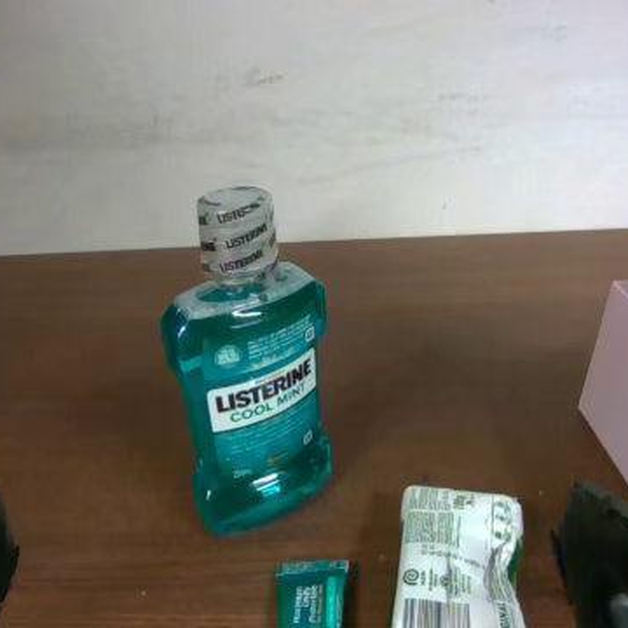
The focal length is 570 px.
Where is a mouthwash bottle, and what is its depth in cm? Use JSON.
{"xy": [243, 325], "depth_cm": 23.8}
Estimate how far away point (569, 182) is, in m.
0.588
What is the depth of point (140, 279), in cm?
56.4
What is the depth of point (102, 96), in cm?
54.9
